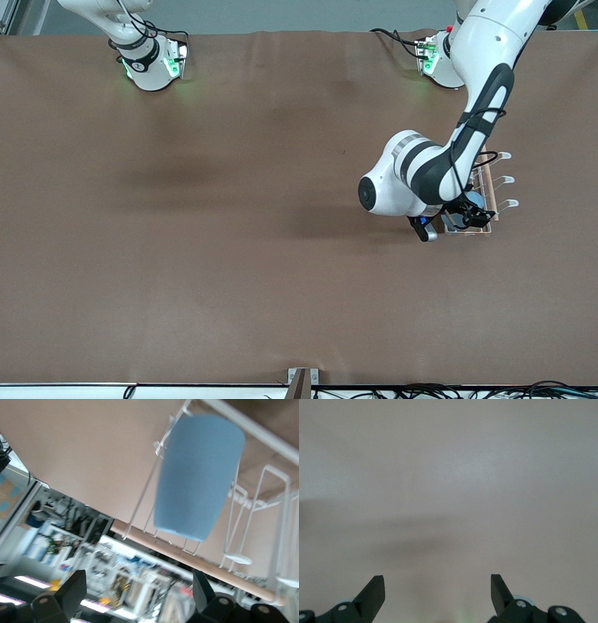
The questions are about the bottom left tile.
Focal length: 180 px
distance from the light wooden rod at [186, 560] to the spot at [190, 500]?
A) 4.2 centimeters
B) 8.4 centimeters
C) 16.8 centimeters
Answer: B
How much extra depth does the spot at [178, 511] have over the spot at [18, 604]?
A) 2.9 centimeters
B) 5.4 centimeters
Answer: B
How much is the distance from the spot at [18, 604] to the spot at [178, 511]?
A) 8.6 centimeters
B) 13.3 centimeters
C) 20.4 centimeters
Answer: B
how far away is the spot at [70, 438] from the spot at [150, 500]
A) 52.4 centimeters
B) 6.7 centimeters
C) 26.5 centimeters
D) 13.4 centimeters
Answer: C
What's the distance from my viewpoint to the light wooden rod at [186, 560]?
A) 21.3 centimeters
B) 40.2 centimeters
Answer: A
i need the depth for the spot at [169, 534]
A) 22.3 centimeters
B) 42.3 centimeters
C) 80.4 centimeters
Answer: C
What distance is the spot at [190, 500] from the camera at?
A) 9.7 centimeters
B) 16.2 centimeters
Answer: B
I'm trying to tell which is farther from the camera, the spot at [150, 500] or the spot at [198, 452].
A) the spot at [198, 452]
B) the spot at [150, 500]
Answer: B
